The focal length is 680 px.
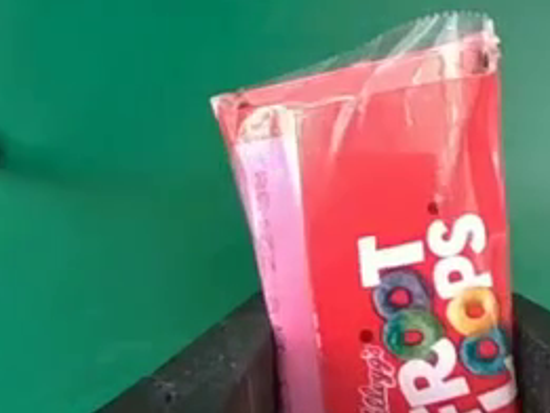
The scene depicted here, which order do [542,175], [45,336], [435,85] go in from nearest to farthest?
[435,85]
[542,175]
[45,336]

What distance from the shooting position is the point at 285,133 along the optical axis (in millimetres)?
90

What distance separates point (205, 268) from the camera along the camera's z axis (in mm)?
236

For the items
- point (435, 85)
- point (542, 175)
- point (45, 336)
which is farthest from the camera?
point (45, 336)

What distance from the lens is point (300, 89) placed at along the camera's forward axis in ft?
0.296

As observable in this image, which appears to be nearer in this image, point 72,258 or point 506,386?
point 506,386

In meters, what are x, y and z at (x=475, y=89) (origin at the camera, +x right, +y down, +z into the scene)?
(0.025, -0.015, 0.085)

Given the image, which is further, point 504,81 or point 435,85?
point 504,81

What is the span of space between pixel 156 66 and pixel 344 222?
16.2 centimetres

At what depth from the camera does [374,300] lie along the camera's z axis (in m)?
0.088

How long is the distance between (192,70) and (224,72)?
0.036ft

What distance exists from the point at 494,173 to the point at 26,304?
0.649ft

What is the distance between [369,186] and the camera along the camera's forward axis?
3.45 inches

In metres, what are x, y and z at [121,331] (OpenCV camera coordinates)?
(-0.052, 0.043, 0.240)

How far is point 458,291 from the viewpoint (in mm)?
86

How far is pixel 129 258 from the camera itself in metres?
0.239

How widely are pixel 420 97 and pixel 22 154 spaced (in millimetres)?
188

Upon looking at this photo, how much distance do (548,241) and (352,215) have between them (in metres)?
0.157

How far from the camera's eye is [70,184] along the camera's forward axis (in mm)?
240

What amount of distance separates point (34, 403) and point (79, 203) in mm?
72

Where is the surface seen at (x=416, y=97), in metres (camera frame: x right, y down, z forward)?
(0.018, -0.014, 0.086)

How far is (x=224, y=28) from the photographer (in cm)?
23.2
